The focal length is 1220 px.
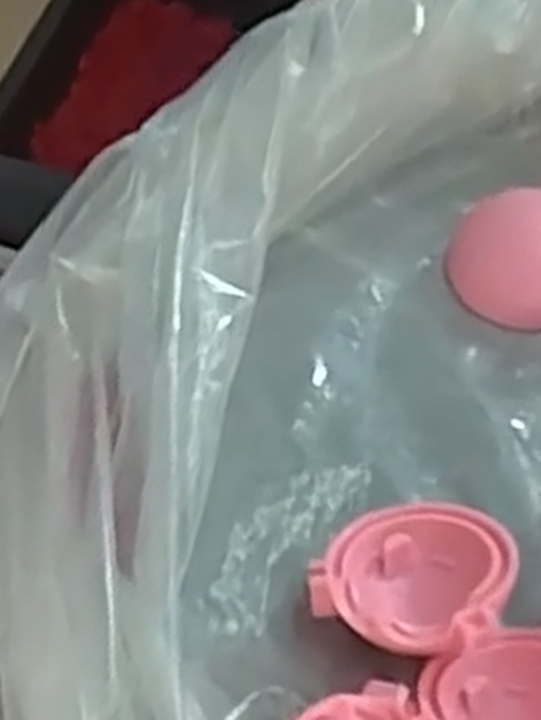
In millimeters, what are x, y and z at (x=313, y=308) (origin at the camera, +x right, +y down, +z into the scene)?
(8, -10, 234)

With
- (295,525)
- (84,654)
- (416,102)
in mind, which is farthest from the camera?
(416,102)

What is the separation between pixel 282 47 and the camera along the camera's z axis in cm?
22.6

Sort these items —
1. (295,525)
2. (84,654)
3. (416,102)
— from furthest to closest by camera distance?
(416,102), (295,525), (84,654)

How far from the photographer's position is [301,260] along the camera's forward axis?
9.53 inches

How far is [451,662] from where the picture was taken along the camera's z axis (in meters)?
0.185

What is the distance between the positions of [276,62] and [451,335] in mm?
59

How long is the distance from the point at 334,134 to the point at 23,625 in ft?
0.333

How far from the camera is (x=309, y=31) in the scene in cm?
22.4

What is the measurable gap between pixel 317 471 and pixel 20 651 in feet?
0.200

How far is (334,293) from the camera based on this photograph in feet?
0.776

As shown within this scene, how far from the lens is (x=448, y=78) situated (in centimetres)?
23.4

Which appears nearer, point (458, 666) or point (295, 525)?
point (458, 666)

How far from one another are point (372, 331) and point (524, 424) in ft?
0.111

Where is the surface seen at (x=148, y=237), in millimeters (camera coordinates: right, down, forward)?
(-21, -21, 217)

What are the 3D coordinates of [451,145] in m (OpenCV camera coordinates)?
(0.036, -0.042, 0.245)

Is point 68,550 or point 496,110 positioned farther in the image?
point 496,110

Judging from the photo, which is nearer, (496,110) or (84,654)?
(84,654)

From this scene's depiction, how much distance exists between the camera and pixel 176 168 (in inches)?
8.61

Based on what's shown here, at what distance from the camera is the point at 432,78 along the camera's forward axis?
233 mm

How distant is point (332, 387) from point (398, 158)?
5.1 centimetres

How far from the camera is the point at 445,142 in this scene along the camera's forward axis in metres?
0.244

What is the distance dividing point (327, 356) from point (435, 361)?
0.79 inches
